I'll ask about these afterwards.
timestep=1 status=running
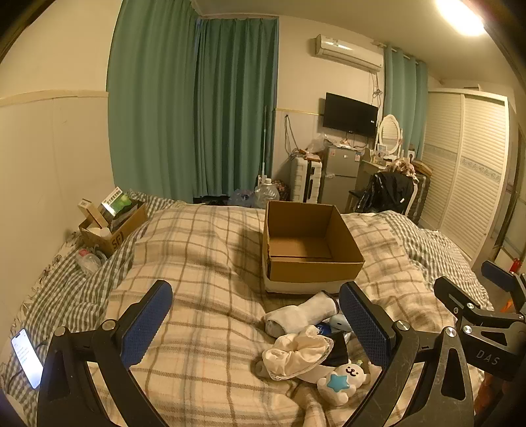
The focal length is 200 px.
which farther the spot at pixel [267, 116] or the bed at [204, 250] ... The spot at pixel [267, 116]
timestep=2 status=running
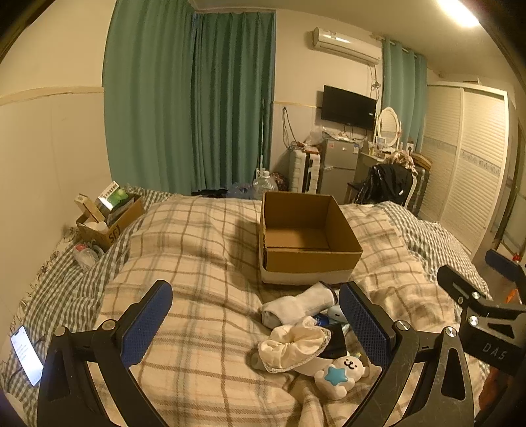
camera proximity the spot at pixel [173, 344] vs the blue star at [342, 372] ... The blue star at [342, 372]
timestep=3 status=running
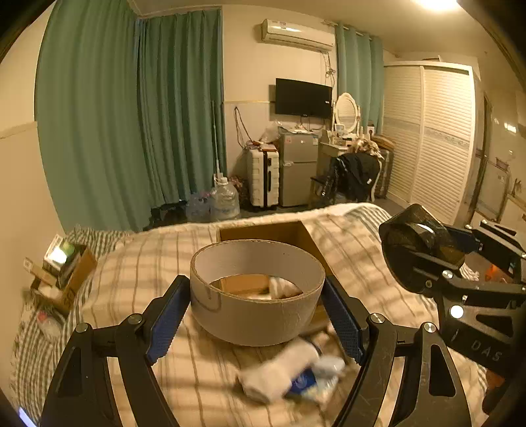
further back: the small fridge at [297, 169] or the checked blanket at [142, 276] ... The small fridge
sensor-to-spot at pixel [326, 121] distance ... 2182 mm
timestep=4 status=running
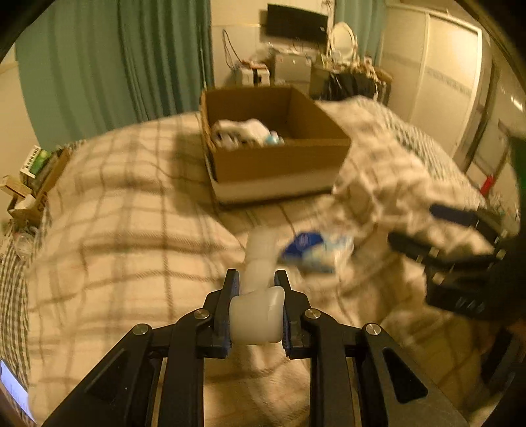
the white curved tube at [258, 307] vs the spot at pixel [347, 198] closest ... The white curved tube at [258, 307]
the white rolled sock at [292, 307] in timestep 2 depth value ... 299 mm
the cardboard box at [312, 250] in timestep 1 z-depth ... 525 mm
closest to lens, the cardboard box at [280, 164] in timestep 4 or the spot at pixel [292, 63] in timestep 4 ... The cardboard box at [280, 164] in timestep 4
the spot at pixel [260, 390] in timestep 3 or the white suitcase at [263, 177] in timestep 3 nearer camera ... The spot at pixel [260, 390] in timestep 3
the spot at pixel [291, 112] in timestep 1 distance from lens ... 2061 mm
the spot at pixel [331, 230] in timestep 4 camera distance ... 247 mm
